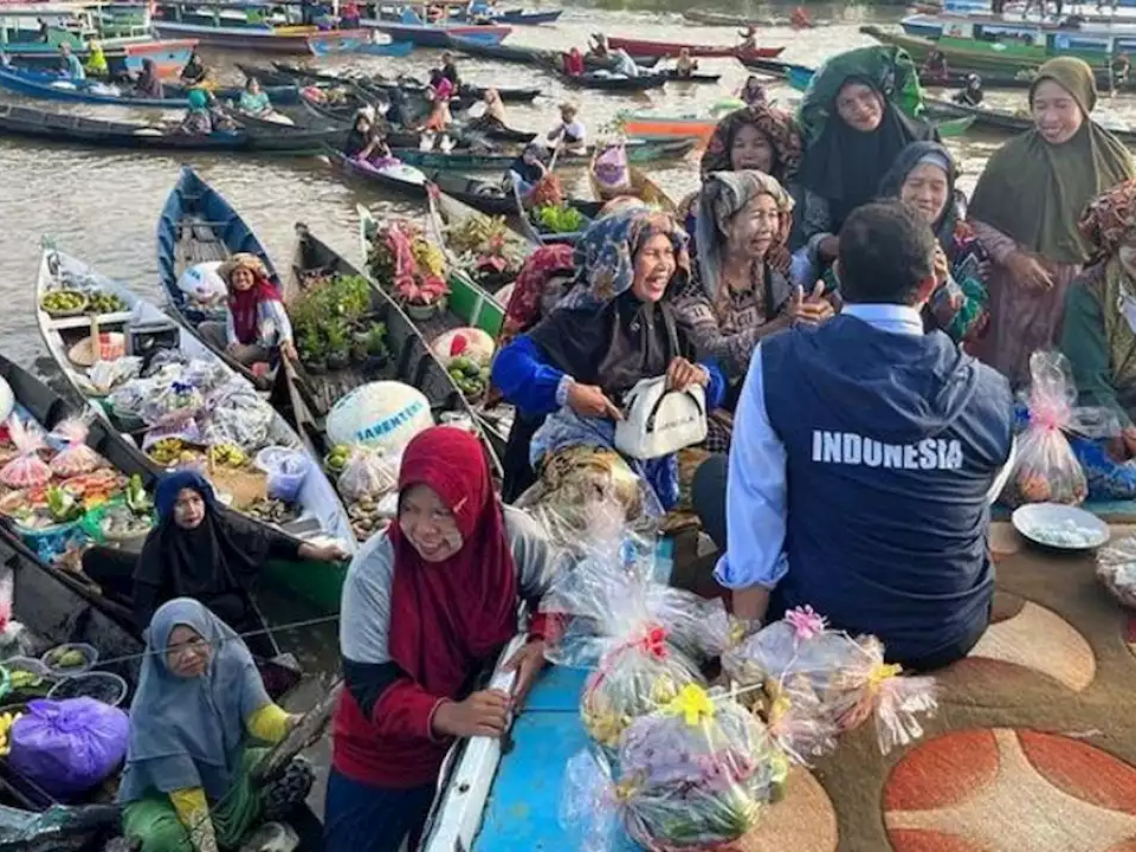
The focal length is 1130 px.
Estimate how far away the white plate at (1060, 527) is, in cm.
371.0
